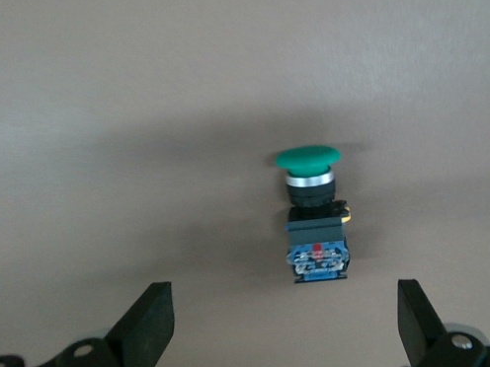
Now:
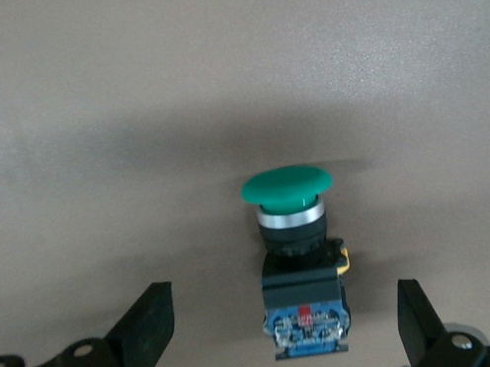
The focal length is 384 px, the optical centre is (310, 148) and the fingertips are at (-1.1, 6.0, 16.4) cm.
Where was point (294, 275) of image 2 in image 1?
[311, 221]
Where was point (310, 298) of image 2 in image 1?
[322, 238]
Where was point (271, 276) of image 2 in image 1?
[294, 221]
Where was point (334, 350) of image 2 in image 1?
[337, 277]
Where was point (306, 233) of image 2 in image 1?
[320, 191]
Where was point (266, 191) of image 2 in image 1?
[293, 160]
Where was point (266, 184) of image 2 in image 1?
[294, 156]
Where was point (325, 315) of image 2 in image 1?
[332, 251]
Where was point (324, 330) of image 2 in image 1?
[330, 262]
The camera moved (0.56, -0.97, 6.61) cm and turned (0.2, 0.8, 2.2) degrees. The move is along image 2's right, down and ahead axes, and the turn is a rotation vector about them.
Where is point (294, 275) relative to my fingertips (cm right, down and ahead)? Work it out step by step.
In image 1: (311, 221)
Lens distortion: small
With the camera's turn undone = (311, 221) rotated by (-0.2, -0.8, -2.2) degrees = (308, 222)
Shift in y = 222 − 275 = -53 px
Pixels from centre = 222 − 148 = 74 px
Depth = (focal length × move down − pixels from centre × move ahead) ÷ shift = (384 × (-0.97) − 74 × 6.61) ÷ (-53) = (-372.48 − 489.14) ÷ (-53) = -861.62 ÷ (-53) = 16.3 cm
Right of the camera = (x − centre x) × depth ÷ focal length = (294 − 310) × 16.3 ÷ 384 = -0.7 cm
Down from the camera = (y − centre y) × depth ÷ focal length = (275 − 148) × 16.3 ÷ 384 = 5.4 cm
Offset = (right, down, depth) − fingertips = (-0.7, 5.4, 16.3) − (-1.1, 6.0, 16.4) = (0.4, -0.6, -0.1) cm
Would closing now pinch that exact spot? yes
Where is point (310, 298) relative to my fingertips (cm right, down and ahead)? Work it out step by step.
In image 1: (322, 238)
Lens distortion: small
With the camera's turn undone = (322, 238) rotated by (-0.2, -0.8, -2.2) degrees = (320, 239)
Shift in y = 239 − 298 = -59 px
Pixels from centre = 239 − 148 = 91 px
Depth = (focal length × move down − pixels from centre × move ahead) ÷ shift = (384 × (-0.97) − 91 × 6.61) ÷ (-59) = (-372.48 − 601.51) ÷ (-59) = -973.99 ÷ (-59) = 16.5 cm
Right of the camera = (x − centre x) × depth ÷ focal length = (310 − 310) × 16.5 ÷ 384 = 0.0 cm
Down from the camera = (y − centre y) × depth ÷ focal length = (298 − 148) × 16.5 ÷ 384 = 6.4 cm
Offset = (right, down, depth) − fingertips = (0.0, 6.4, 16.5) − (-1.1, 6.0, 16.4) = (1.1, 0.4, 0.1) cm
Would closing now pinch that exact spot? yes
